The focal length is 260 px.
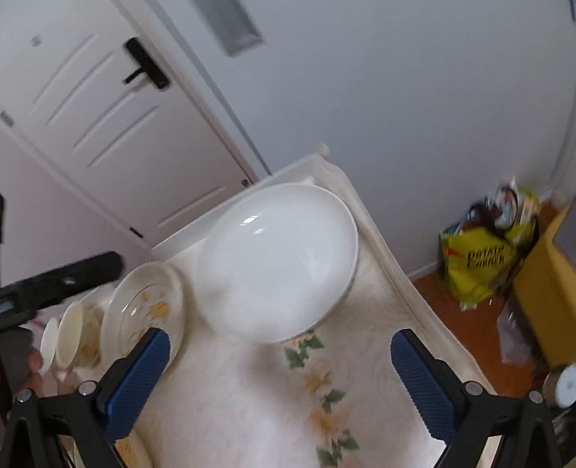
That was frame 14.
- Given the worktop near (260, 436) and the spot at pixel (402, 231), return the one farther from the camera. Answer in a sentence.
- Ranking the worktop near (260, 436) and the spot at pixel (402, 231) by depth, the farther comes out as the spot at pixel (402, 231).
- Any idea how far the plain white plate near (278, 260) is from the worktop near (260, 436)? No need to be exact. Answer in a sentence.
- In the real scene, the plain white plate near (278, 260) and the worktop near (260, 436) are separated by 7 in, point to point.
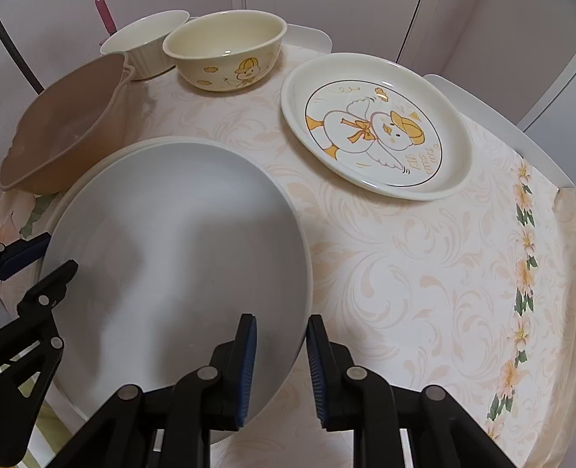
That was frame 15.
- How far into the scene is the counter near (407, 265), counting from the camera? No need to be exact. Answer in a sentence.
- The estimated depth of the counter near (407, 265) from the camera is 7 in.
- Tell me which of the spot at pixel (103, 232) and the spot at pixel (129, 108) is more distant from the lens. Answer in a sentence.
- Given the spot at pixel (103, 232) and the spot at pixel (129, 108), the farther one from the lens is the spot at pixel (129, 108).
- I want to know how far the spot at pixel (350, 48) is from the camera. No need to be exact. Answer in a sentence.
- From the viewpoint of this photo, the spot at pixel (350, 48) is 10 in away.
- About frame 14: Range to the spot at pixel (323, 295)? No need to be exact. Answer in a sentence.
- The photo places the spot at pixel (323, 295) at a depth of 9 in.
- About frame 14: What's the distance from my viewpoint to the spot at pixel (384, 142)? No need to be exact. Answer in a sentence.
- The spot at pixel (384, 142) is at a depth of 15 in.
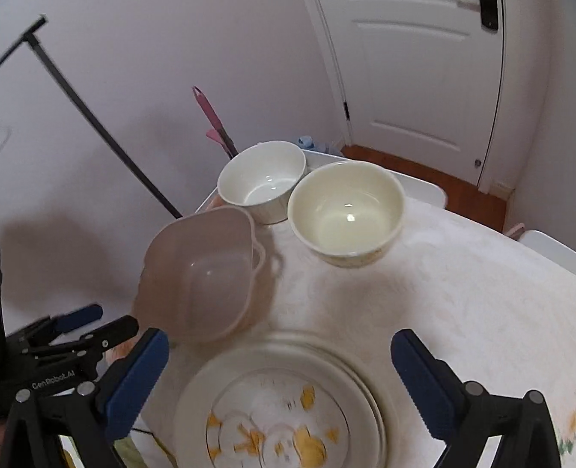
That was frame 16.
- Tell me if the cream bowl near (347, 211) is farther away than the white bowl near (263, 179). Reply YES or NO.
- NO.
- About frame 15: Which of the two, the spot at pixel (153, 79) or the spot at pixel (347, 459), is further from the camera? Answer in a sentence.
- Between the spot at pixel (347, 459) and the spot at pixel (153, 79), the one that lies farther from the camera is the spot at pixel (153, 79).
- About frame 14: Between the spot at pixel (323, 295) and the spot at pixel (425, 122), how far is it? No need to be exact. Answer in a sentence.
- The distance separating the spot at pixel (425, 122) and the spot at pixel (323, 295) is roughly 14 in.
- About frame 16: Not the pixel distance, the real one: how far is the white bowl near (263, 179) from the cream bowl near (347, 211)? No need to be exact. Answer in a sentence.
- The distance from the white bowl near (263, 179) to the cream bowl near (347, 211) is 5 in.
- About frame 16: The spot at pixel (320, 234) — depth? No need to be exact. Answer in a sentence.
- The distance between the camera and the spot at pixel (320, 234) comes out to 11 in.
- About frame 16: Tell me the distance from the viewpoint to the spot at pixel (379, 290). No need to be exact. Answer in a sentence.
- The spot at pixel (379, 290) lies at roughly 9 in from the camera.
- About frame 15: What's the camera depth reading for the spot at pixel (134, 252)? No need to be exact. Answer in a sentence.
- The spot at pixel (134, 252) appears at a camera distance of 6 in.
